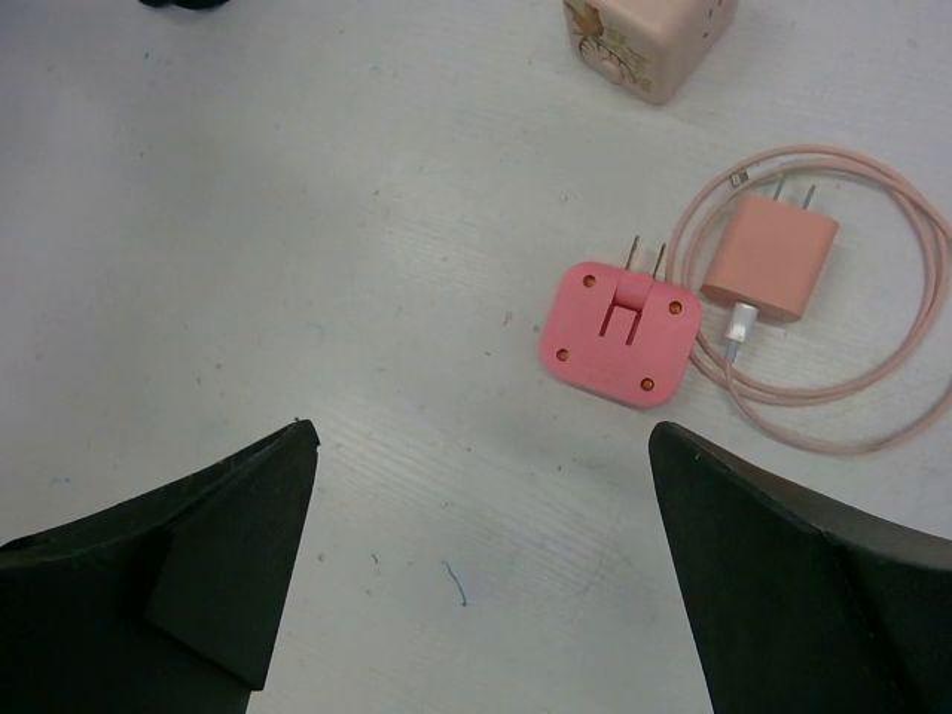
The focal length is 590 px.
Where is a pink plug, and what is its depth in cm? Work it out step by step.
Position in the image: (622, 327)
Endpoints: (556, 295), (692, 343)
Apparent size = sqrt((692 - 556)^2 + (343 - 295)^2) = 144 px
Real size: about 6.4 cm
Distance from the camera = focal length * real size / apparent size = 590 * 6.4 / 144 = 26.2 cm
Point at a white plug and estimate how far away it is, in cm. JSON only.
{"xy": [643, 45], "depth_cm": 23.7}
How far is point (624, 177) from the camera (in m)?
0.28
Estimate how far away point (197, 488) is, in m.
0.10
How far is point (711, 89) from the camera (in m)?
0.28
